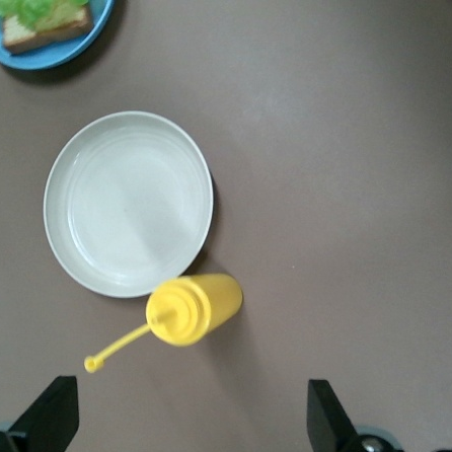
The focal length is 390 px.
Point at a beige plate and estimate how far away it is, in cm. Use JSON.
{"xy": [129, 203], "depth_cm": 44.2}
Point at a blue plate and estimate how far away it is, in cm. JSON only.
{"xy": [88, 39], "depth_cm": 44.3}
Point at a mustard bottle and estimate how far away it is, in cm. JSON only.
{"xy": [196, 307], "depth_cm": 27.8}
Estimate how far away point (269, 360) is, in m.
0.408
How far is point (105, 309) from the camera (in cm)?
45.3
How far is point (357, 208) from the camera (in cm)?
39.2
